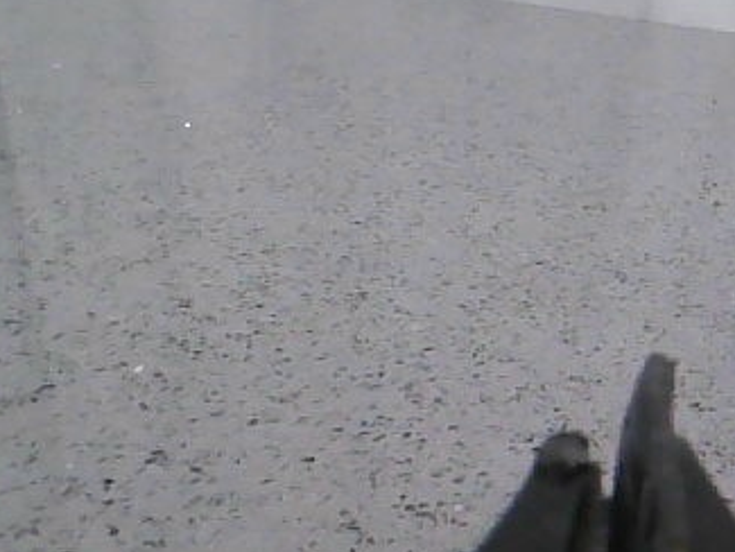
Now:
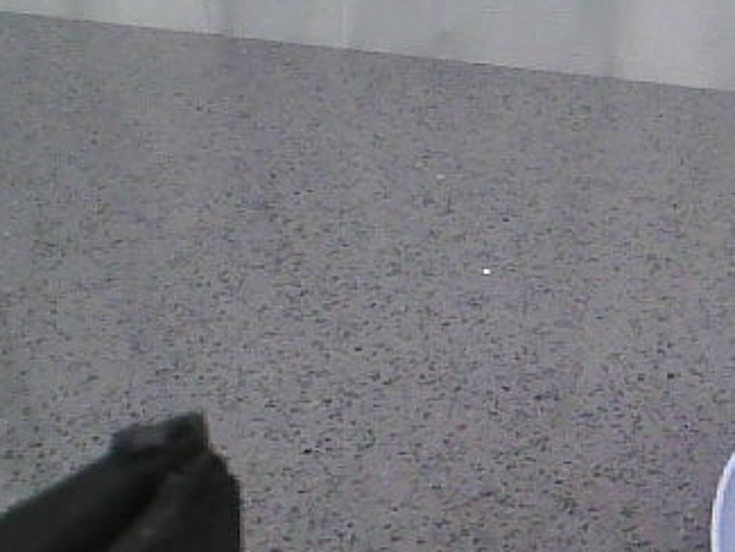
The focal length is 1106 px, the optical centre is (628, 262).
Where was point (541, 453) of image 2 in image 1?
[590, 242]
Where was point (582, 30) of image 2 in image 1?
out of view
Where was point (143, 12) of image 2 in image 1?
out of view
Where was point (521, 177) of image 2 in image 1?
[561, 73]
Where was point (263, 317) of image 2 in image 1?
[310, 139]
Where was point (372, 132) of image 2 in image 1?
[414, 36]
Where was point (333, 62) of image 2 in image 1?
out of view
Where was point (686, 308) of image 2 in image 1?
[729, 163]
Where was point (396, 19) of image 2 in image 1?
out of view
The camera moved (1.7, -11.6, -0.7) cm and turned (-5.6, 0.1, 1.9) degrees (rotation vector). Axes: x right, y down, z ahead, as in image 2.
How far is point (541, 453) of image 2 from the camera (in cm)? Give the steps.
In image 1: (590, 242)
Lens distortion: small
Corrected for the turn = (590, 242) rotated by (5.6, -0.1, -1.9) degrees = (585, 135)
Shift in y = 135 - 453 = -318 px
Pixels from centre = 135 - 262 = -127 px
Depth = (focal length * move down - pixels from centre * move ahead) / shift = (1106 * (-11.6) - (-127) * (-0.7)) / (-318) = (-12829.6 - 88.9) / (-318) = -12918.5 / (-318) = 40.6 cm
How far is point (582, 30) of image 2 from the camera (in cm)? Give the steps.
In image 1: out of view, so can't triangulate
Depth by eye ~ 74.8 cm
